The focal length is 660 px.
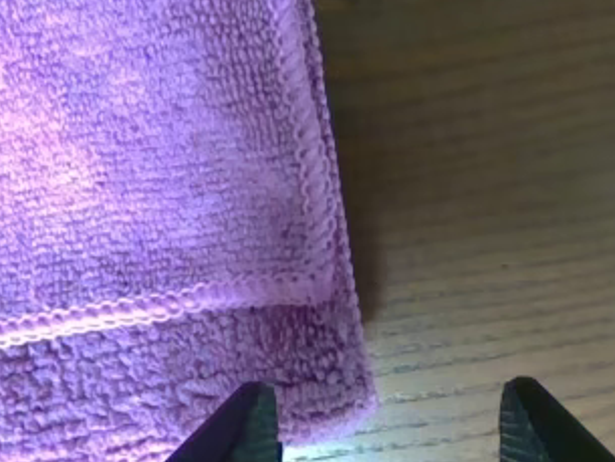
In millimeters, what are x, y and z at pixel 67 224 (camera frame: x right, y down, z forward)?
(-40, -1, 117)

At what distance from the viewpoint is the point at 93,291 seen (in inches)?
4.59

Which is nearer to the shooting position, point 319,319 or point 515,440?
point 515,440

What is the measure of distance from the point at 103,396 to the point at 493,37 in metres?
0.099

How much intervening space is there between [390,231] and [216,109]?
47 mm

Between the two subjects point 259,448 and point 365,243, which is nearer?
point 259,448

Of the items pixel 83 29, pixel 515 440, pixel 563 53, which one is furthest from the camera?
pixel 563 53

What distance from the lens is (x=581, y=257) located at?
0.133m

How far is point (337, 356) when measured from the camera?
0.116 metres

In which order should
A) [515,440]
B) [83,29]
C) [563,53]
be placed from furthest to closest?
[563,53]
[83,29]
[515,440]

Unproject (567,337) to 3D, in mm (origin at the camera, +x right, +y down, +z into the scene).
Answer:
(56, 23, 136)

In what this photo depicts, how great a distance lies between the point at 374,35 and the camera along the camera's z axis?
0.130 meters

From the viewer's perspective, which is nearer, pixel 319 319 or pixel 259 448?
pixel 259 448

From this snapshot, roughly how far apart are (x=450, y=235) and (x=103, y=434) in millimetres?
74

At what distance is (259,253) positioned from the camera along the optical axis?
112 mm

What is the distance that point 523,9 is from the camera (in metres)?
0.128

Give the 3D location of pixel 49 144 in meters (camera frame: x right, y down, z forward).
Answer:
(-0.042, -0.015, 0.113)

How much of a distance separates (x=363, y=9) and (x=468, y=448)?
95mm

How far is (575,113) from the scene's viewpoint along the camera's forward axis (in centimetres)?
13.0

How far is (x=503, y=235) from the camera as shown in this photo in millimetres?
134

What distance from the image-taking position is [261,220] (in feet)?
0.364
